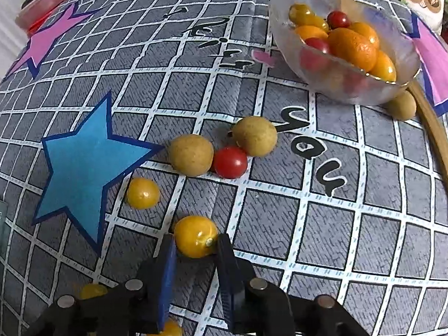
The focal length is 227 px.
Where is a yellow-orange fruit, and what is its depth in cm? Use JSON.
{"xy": [195, 236], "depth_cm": 11.5}
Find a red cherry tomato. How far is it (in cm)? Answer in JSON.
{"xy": [230, 162], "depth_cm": 12.6}
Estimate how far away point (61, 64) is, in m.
0.228
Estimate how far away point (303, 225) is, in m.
0.121
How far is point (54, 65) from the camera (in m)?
0.233
